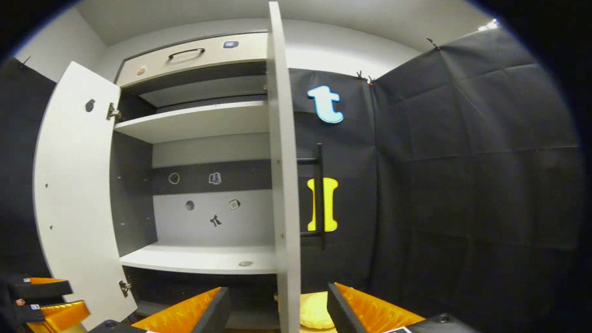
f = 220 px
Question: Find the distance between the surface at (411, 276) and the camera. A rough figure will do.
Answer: 76 cm

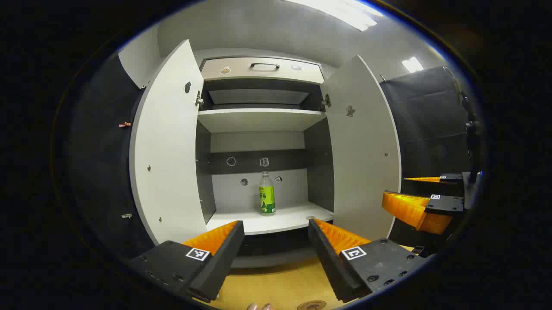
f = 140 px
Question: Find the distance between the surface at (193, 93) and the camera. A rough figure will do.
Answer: 33 cm

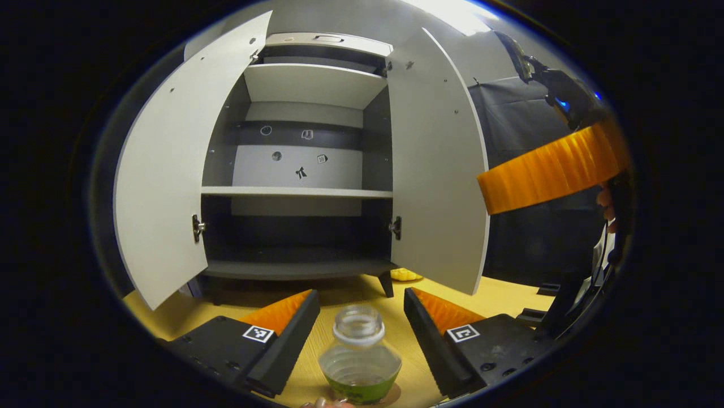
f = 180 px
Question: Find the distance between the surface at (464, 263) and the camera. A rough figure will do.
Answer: 25 cm

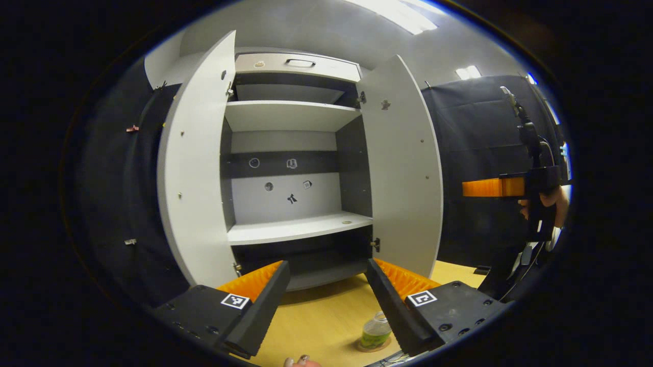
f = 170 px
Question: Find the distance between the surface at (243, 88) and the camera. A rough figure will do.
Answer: 49 cm

